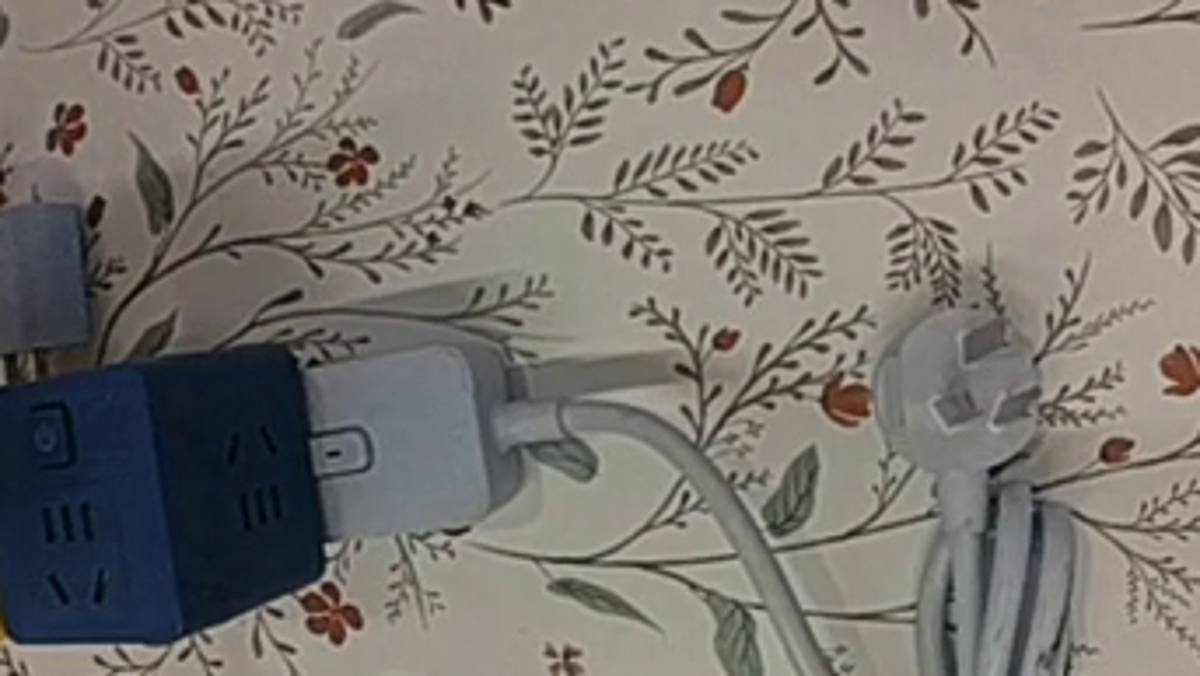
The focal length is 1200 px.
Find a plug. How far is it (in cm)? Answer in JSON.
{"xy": [953, 390], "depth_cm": 25.7}
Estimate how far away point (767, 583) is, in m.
0.295
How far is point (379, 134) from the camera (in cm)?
29.3
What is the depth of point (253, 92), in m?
0.296
